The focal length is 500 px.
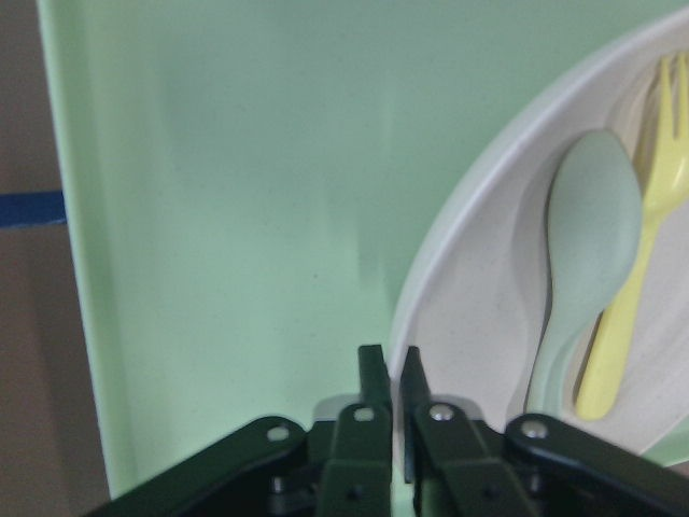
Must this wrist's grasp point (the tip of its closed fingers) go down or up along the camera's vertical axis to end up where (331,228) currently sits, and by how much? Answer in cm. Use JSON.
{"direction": "up", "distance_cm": 4.8}

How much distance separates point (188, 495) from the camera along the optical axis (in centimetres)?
8.7

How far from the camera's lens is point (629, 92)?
159 millimetres

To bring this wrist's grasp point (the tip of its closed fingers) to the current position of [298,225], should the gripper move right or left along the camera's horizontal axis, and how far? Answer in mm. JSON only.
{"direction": "left", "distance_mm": 30}

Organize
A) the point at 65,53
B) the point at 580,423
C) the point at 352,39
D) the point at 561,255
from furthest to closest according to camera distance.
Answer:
the point at 580,423
the point at 561,255
the point at 352,39
the point at 65,53

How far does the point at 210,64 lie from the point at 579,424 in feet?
0.717

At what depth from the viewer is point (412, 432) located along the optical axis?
0.119 metres

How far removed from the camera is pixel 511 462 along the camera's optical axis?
0.336 ft

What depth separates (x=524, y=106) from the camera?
0.596 feet

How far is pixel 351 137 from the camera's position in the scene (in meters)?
0.166

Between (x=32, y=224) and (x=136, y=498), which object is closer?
(x=136, y=498)

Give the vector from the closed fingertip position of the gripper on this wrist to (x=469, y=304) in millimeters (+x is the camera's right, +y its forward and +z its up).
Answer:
(31, 23, 21)

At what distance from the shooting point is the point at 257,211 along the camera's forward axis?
0.166 metres

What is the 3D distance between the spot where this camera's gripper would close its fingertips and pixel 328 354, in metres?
0.042

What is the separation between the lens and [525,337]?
0.649 ft

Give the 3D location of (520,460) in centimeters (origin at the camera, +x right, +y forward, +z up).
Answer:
(3.4, 10.2, -4.1)

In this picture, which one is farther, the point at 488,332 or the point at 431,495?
the point at 488,332

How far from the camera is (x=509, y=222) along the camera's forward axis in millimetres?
172

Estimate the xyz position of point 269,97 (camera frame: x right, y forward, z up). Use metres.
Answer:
(-0.025, 0.153, 0.049)

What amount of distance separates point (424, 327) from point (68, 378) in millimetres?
122

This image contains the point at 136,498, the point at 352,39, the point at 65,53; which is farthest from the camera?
the point at 352,39

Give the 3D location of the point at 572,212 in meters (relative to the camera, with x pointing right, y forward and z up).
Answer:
(0.073, 0.168, 0.015)

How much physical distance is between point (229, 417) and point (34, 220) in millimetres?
97

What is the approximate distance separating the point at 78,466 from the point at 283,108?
147mm

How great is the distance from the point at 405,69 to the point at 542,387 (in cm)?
13.7

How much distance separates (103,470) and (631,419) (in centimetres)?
23.5

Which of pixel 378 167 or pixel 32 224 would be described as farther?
pixel 378 167
